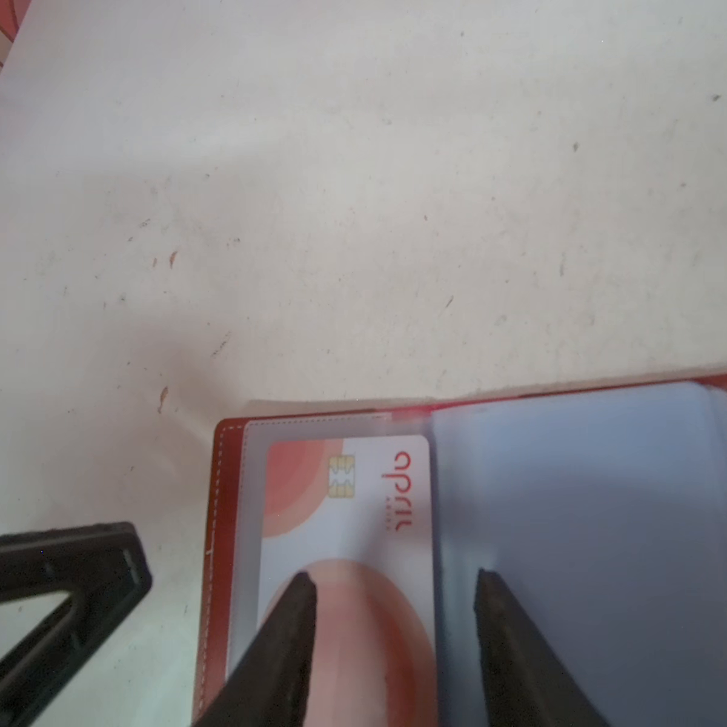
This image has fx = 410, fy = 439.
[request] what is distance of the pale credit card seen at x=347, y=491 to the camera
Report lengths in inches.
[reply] 4.8 inches
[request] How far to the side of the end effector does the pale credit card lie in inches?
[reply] left by 0.4 inches
